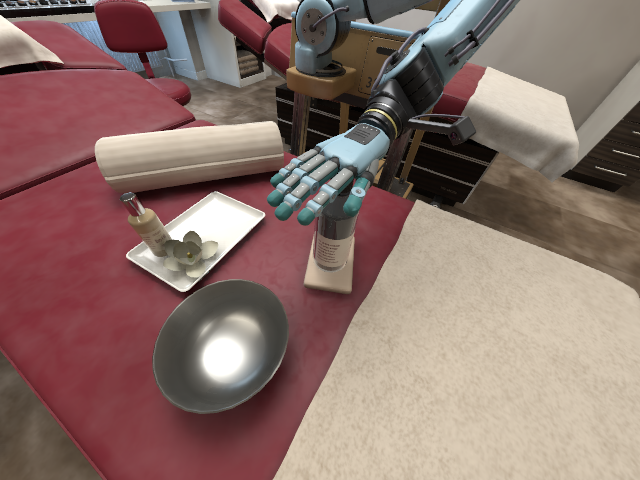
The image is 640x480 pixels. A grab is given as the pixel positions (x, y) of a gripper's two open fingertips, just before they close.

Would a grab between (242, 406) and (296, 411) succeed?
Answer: No

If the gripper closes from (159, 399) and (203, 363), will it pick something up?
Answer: Yes

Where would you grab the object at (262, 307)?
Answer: [[233, 368], [236, 421]]

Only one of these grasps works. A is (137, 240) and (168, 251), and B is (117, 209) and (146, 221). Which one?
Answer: B

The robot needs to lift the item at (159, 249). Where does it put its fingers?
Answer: [[120, 219], [157, 209]]

